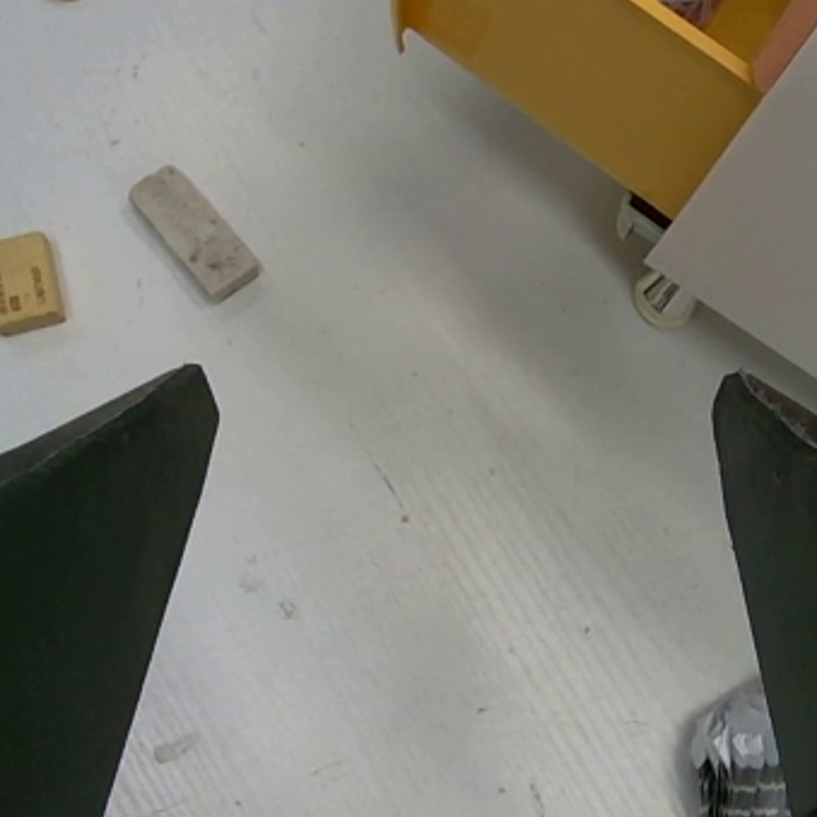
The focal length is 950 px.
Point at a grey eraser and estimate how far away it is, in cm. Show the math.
Location: (167, 198)
Opposite edges: (172, 249), (219, 212)
Size in the image = sqrt((219 - 172)^2 + (249 - 212)^2) = 60 px
Real size: about 2.2 cm
Depth = focal length * real size / size in the image = 950 * 2.2 / 60 = 34.8 cm
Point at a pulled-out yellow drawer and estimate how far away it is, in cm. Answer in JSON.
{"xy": [649, 95], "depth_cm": 23.4}
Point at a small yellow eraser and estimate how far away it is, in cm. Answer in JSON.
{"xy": [15, 263], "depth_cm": 33.3}
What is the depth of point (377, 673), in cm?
30.8
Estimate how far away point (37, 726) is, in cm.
9.5
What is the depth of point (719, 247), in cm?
24.9
